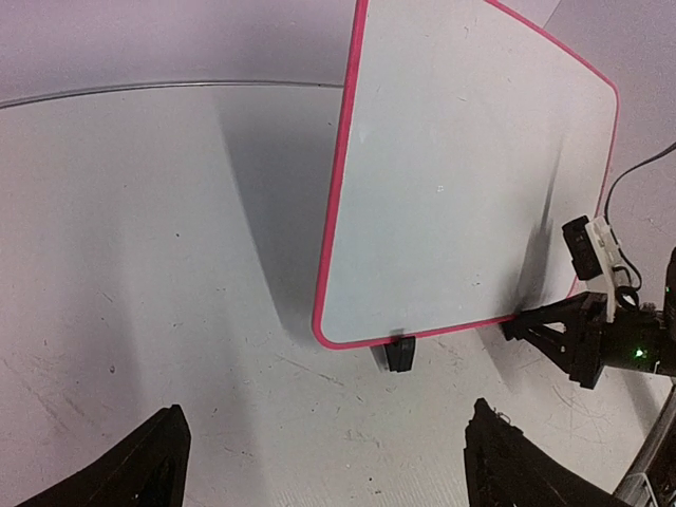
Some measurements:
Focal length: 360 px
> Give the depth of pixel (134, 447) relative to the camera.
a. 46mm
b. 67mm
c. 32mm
b.
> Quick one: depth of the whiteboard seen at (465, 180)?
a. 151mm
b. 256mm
b.
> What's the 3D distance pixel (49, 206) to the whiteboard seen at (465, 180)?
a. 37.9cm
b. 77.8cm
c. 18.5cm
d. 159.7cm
a.
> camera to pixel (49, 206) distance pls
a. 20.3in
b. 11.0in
b.
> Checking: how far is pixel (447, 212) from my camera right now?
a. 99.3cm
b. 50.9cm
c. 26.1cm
c.
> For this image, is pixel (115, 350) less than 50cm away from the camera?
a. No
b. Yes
b.
